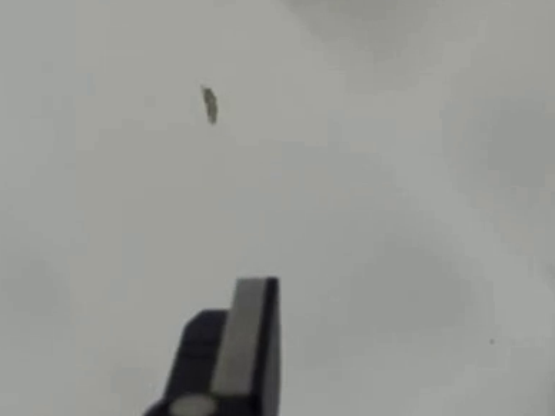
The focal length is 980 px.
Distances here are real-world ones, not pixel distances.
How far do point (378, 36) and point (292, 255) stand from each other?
5.0cm

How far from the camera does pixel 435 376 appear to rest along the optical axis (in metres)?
0.21

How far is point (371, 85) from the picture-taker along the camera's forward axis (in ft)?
0.66

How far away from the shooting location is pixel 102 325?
215 mm

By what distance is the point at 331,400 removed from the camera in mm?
216

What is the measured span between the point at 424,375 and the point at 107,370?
69 millimetres

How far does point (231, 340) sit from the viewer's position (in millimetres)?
137

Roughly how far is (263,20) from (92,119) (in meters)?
0.04

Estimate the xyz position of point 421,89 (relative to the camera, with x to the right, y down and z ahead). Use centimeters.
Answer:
(3.0, -2.4, 19.9)

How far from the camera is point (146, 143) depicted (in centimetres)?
20.5

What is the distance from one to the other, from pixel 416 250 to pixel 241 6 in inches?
2.48

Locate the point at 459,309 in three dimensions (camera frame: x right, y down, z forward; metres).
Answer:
(0.040, 0.022, 0.210)

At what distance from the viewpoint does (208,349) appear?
137 millimetres

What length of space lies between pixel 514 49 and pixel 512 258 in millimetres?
44

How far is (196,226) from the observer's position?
0.21 metres

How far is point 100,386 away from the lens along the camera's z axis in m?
0.22

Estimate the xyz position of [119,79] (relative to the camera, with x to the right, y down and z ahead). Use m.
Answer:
(-0.032, -0.026, 0.202)
